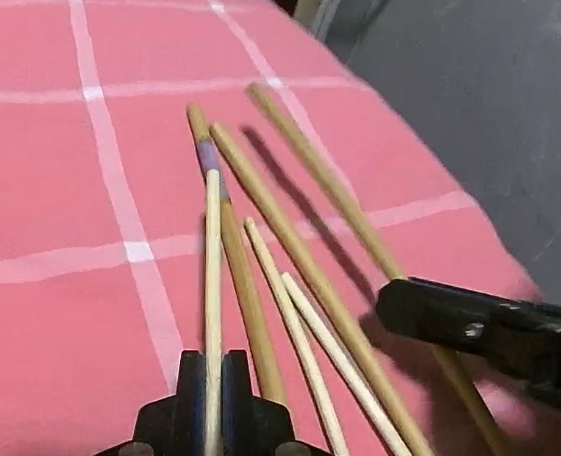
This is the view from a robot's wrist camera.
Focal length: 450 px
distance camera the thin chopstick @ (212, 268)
0.157m.

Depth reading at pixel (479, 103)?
0.732m.

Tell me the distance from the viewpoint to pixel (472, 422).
0.158m.

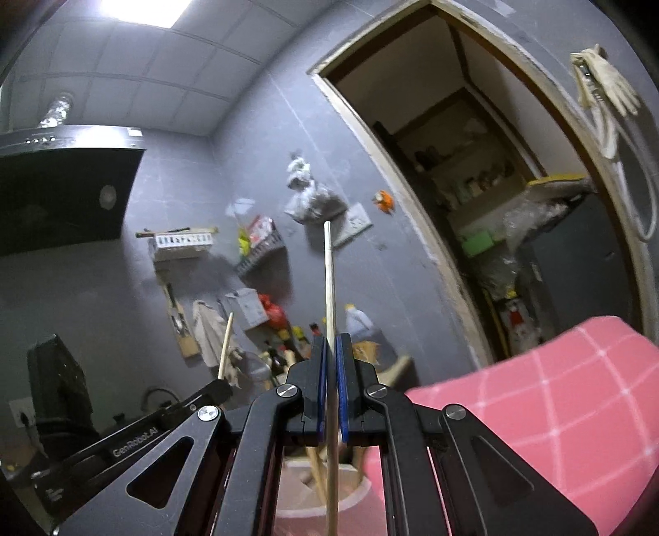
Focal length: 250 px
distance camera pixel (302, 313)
1.072m.

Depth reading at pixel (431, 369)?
0.781m.

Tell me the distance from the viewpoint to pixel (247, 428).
0.062m.

